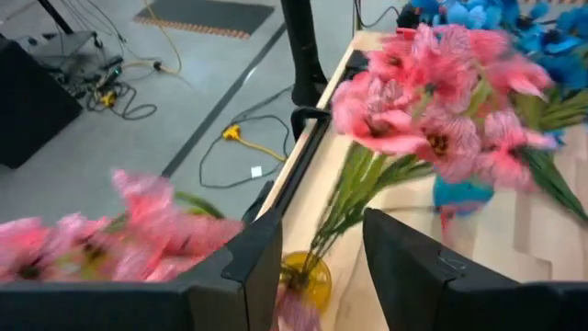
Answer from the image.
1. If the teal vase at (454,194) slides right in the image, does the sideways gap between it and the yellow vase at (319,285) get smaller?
no
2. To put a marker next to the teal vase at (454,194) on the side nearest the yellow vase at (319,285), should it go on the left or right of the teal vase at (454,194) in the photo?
left
